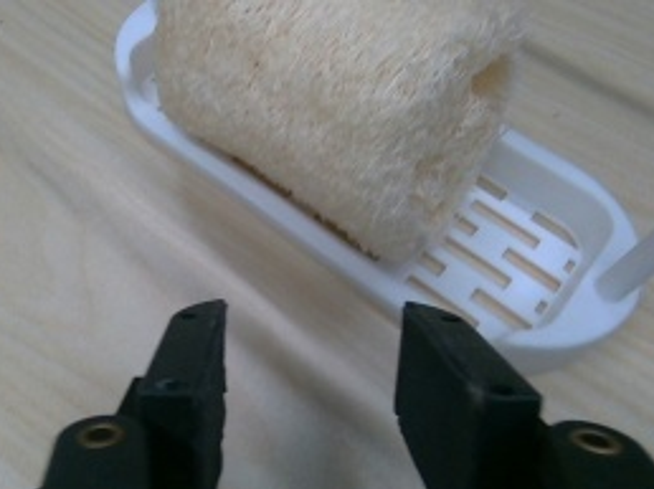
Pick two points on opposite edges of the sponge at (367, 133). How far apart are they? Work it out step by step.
True size ≈ 7.9 cm
Edge pixels: (188, 133), (498, 133)
Size in the image = 498 - 188 = 310 px
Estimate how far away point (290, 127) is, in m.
0.120
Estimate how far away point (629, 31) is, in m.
0.206
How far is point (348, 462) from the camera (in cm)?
12.9
